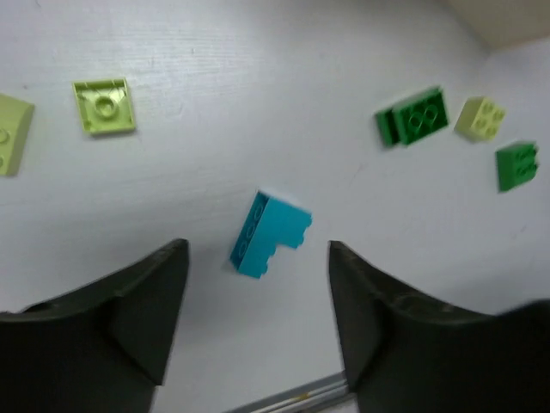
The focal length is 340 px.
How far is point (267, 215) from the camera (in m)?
0.254
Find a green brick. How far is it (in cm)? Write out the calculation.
Position in the image: (516, 159)
Edges: (515, 143), (520, 184)
Size in pixels = sqrt((520 - 515)^2 + (184 - 143)^2) = 41 px
Real size ≈ 4.3 cm
Distance from the camera = focal length * real size / size in pixels = 340 * 4.3 / 41 = 35.7 cm
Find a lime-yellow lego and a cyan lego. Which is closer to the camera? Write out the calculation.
Lime-yellow lego: pixel (15, 112), depth ≈ 20.6 cm
Cyan lego: pixel (273, 223), depth ≈ 25.7 cm
Comparison: 20.6 < 25.7
Answer: lime-yellow lego
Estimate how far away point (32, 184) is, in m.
0.228
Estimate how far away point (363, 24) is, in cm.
28.1
